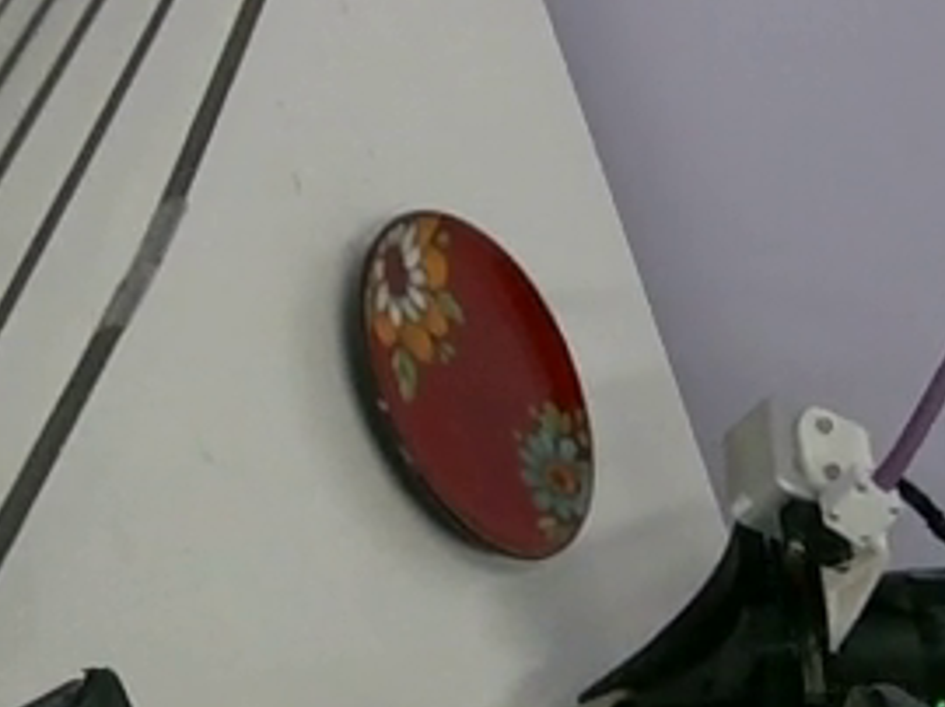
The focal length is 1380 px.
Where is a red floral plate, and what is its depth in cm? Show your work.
Pixel: (474, 397)
Endpoints: (388, 224), (551, 550)
Size in pixels = √((551 − 388)² + (550 − 224)²) = 364 px
True size ≈ 15.7 cm
Distance = focal length × true size ÷ size in pixels = 1380 × 15.7 ÷ 364 = 59.5 cm
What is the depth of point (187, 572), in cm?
45.0
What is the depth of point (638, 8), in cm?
82.7
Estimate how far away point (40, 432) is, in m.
0.414
